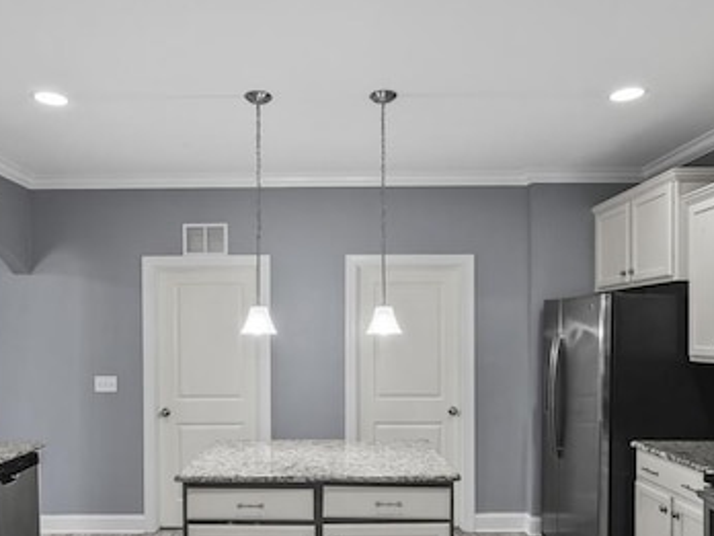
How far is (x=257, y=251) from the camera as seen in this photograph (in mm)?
4828

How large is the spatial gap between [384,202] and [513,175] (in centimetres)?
97

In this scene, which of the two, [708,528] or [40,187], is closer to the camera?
[708,528]

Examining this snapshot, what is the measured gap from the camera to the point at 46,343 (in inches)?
191

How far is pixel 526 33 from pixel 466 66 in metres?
0.36

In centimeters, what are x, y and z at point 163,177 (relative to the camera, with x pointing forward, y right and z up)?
(492, -146, 67)

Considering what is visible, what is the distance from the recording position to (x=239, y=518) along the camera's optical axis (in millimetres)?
2726

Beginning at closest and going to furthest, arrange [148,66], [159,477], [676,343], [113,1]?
1. [113,1]
2. [148,66]
3. [676,343]
4. [159,477]

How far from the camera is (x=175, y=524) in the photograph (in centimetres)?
476

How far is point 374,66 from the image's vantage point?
2976 mm

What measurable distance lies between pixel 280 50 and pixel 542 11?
1.03 m

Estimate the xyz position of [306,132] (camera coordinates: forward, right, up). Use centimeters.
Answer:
(391, -30, 78)

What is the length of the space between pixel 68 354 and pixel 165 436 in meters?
0.97

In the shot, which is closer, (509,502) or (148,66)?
(148,66)

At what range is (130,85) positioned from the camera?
3.15 meters

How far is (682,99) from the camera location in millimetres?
3465

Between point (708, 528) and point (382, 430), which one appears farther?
point (382, 430)

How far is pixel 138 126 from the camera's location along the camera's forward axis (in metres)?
3.76

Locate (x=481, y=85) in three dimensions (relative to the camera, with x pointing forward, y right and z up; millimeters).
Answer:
(3214, 582, 853)

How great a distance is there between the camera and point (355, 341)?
16.1ft

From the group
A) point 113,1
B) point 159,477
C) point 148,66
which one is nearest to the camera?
point 113,1

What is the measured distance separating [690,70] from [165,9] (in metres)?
2.29

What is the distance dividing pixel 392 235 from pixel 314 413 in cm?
148
